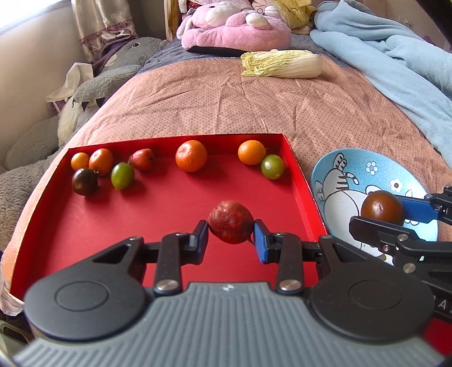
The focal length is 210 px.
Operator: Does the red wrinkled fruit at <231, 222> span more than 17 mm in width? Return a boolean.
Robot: true
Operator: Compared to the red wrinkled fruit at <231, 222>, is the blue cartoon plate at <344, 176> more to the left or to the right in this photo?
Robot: right
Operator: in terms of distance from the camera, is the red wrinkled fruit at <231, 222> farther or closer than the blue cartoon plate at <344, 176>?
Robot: closer
